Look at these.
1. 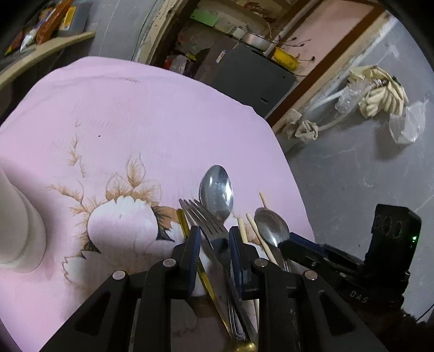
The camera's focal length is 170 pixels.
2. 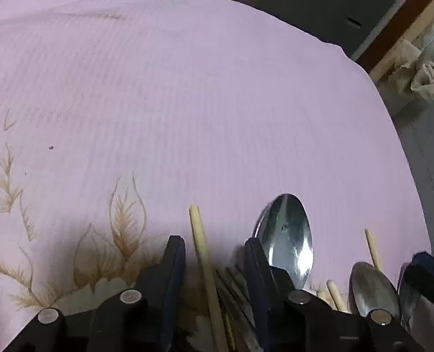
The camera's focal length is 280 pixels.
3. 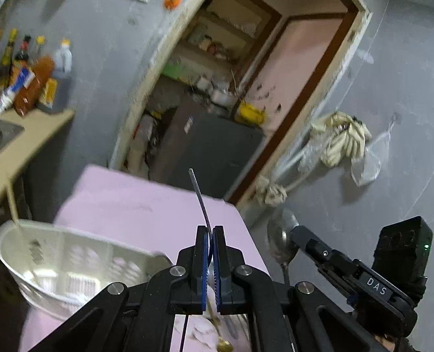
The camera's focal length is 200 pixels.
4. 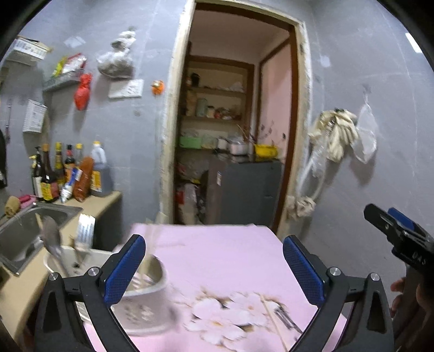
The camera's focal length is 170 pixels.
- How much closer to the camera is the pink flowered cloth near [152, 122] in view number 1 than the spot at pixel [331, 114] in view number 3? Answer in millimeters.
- 605 millimeters.
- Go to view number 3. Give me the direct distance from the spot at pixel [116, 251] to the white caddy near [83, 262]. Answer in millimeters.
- 58 millimeters.
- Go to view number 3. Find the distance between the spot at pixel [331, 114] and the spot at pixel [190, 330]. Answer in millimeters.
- 940 millimeters.
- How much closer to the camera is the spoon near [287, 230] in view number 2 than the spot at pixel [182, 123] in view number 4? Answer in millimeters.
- 1783 millimeters.
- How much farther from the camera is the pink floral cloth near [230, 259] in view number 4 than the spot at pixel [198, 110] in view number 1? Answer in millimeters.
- 162 millimeters.
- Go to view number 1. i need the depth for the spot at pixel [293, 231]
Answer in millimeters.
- 209 millimeters.
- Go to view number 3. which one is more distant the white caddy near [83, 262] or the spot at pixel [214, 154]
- The spot at pixel [214, 154].
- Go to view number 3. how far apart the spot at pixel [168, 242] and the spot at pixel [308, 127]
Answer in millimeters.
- 846 millimeters.
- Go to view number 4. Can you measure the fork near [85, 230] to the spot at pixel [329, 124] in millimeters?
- 950 millimeters.
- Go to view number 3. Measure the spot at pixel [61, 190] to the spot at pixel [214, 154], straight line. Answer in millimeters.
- 931 millimeters.
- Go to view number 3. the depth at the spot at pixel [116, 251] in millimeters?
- 188 millimeters.
